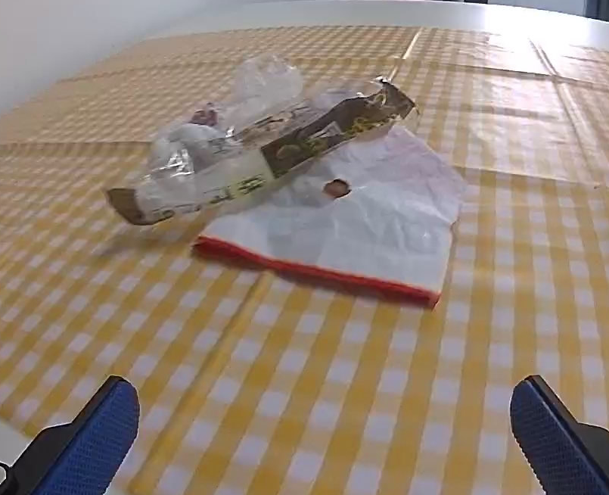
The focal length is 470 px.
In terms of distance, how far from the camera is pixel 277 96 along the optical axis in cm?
36.5

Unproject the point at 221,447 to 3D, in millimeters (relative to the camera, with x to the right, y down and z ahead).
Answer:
(-32, 75, 161)

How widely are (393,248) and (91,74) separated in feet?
2.27

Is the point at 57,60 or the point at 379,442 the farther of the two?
the point at 57,60

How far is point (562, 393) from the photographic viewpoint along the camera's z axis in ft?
0.53

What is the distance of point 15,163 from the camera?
1.376ft

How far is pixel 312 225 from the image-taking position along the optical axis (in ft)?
0.80

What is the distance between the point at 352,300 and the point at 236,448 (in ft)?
0.29

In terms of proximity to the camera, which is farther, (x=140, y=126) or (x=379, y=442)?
(x=140, y=126)

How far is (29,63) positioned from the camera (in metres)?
0.70

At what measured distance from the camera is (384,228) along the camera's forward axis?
0.24 meters

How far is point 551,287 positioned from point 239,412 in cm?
16.0

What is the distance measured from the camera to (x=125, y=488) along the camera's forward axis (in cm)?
14.8

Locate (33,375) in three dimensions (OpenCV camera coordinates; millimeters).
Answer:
(-134, 62, 195)

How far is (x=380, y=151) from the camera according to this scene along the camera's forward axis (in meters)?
0.26

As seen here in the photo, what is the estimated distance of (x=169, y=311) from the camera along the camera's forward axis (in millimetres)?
225

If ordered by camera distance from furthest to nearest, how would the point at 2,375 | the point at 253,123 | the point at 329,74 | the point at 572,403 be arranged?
the point at 329,74 → the point at 253,123 → the point at 2,375 → the point at 572,403

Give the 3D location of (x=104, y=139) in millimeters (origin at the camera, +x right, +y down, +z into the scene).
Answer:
(-199, -107, 425)

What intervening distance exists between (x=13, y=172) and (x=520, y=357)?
464 millimetres

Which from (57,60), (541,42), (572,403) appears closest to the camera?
(572,403)

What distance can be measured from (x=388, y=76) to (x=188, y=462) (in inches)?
17.74

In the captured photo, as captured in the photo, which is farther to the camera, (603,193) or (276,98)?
(276,98)

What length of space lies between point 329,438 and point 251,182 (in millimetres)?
155
